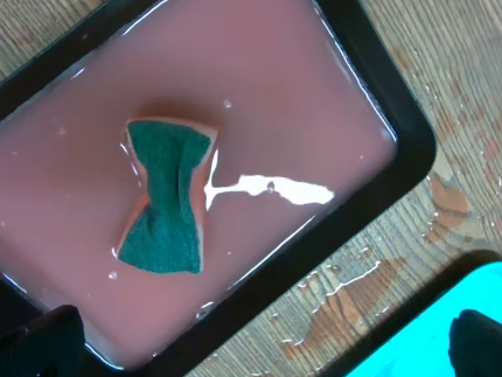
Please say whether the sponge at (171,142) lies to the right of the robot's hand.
Nope.
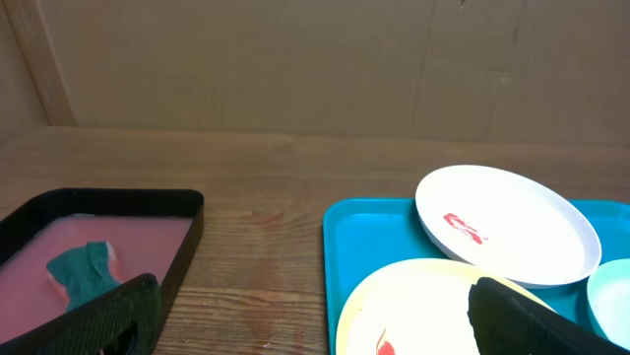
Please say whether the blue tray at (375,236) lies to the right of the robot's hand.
Yep.
